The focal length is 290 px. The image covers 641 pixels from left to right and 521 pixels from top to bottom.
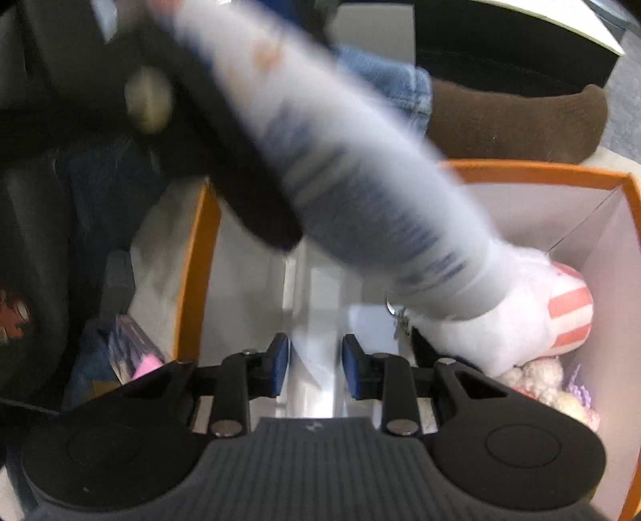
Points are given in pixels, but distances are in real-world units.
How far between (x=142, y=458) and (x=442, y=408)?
0.072 metres

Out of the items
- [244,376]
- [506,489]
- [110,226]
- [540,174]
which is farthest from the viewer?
[110,226]

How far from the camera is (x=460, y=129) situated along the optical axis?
19.7 centimetres

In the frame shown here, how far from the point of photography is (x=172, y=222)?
306 millimetres

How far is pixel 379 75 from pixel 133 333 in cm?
33.5

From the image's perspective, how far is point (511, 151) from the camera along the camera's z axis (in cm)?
19.5

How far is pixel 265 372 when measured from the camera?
9.4 cm

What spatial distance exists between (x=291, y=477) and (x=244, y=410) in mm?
23

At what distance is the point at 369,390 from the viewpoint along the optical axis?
0.091 meters

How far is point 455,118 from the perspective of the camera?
0.637ft

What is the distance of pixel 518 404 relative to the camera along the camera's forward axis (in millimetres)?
56

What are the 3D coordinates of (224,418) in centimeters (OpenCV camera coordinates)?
(-2.0, 3.3, 5.9)

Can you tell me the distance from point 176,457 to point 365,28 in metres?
0.660

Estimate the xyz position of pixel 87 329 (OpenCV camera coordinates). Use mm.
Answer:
(-319, 81, 325)

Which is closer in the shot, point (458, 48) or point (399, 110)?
point (399, 110)

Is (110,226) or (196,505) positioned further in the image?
(110,226)

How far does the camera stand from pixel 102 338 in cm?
31.3

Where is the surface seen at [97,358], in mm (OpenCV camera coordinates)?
(-282, 112, 302)

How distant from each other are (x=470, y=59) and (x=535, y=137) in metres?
0.482

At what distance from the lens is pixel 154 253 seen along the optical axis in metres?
0.311

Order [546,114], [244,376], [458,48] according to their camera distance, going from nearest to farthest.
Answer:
[244,376] < [546,114] < [458,48]

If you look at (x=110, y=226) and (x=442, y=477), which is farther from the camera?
(x=110, y=226)

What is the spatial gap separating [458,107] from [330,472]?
24.8 centimetres
